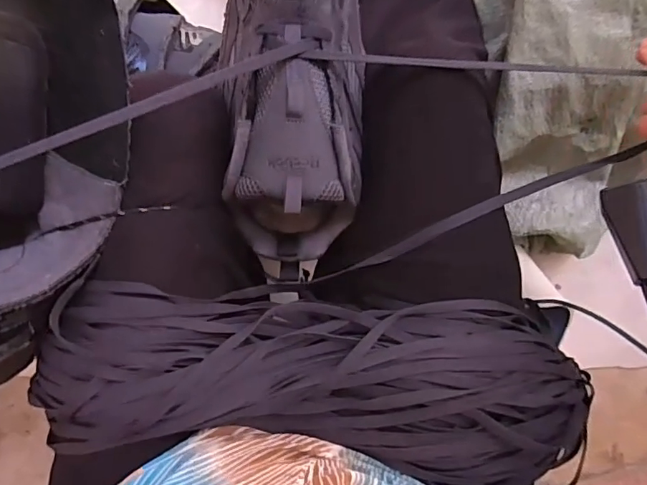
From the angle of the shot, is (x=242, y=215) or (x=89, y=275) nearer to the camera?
(x=89, y=275)

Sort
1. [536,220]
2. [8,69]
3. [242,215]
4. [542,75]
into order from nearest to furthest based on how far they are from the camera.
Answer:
[8,69] → [242,215] → [542,75] → [536,220]

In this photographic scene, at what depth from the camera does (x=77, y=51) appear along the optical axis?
0.980 feet

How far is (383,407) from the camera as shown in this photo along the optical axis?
0.31 m

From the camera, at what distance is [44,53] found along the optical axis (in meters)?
0.29

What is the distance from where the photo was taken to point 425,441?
0.993ft

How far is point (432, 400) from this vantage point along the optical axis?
0.30 metres

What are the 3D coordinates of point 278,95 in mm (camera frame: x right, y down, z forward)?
(-31, -96, 316)

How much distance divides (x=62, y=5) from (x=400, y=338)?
0.972 ft

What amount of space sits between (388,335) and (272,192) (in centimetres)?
12.2

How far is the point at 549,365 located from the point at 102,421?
29.2cm

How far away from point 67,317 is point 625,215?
38.8 cm

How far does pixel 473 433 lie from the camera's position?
1.011ft

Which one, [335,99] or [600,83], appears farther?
[600,83]

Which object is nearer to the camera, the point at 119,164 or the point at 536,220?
the point at 119,164

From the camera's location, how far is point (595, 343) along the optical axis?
779mm

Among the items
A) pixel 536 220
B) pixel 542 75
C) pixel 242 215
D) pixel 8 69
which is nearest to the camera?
pixel 8 69

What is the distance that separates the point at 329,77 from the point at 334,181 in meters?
0.07

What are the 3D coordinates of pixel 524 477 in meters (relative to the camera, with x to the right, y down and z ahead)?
(0.130, 0.154, 0.329)

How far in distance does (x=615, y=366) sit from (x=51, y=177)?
2.608 ft

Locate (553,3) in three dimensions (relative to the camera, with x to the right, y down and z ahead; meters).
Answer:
(0.210, -0.221, 0.468)

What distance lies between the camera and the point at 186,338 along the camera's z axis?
0.32m

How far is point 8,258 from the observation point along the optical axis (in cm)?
32.5
